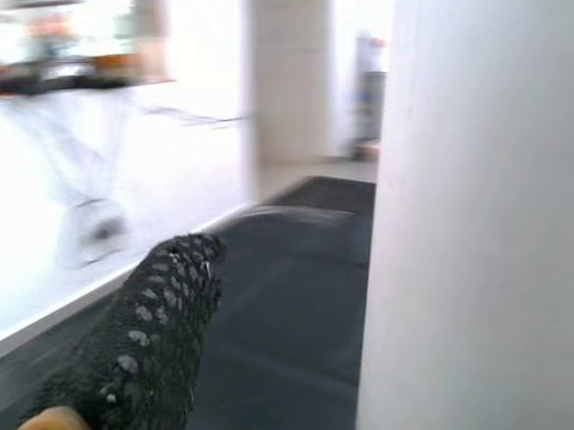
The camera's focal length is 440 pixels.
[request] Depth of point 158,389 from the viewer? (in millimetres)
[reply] 61 millimetres
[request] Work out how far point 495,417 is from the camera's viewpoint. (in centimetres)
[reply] 5.8 centimetres
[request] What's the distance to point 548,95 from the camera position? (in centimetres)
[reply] 4.1 centimetres
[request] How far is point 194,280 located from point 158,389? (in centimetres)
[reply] 2.4 centimetres
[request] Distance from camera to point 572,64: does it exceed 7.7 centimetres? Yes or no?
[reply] no
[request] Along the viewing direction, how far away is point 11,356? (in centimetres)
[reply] 42.6 centimetres
